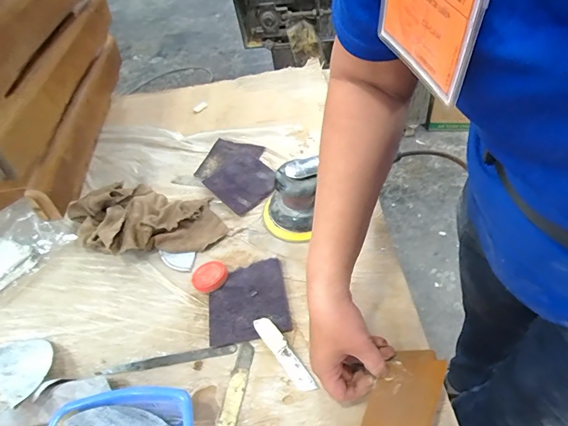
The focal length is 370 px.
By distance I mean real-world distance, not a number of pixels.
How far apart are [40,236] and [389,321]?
1.743ft

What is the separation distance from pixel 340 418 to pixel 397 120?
31.7cm

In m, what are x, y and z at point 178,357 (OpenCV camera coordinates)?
(-0.126, 0.175, 0.457)

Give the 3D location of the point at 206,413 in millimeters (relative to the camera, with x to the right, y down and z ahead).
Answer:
(-84, 221, 412)

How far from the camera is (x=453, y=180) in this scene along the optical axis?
1.506 metres

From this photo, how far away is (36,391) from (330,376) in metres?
0.324

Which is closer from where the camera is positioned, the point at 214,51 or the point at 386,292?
the point at 386,292

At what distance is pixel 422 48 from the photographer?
0.711 feet

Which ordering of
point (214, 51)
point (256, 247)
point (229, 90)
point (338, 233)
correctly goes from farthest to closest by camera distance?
point (214, 51), point (229, 90), point (256, 247), point (338, 233)

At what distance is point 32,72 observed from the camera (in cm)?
53.5

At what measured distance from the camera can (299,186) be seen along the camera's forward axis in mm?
500

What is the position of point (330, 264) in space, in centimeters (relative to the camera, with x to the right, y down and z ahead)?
(4.6, 5.0, 35.2)

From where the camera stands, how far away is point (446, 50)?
19.4 cm

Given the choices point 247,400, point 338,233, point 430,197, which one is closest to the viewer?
point 338,233

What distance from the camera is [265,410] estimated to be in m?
0.403

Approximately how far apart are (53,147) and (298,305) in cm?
41.7

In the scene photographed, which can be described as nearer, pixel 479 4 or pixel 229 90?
pixel 479 4

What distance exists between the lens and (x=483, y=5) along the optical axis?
160mm

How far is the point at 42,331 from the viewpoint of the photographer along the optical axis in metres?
0.510

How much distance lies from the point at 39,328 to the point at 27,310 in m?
0.038

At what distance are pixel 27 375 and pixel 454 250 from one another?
4.198 feet

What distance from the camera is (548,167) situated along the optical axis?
0.672 feet
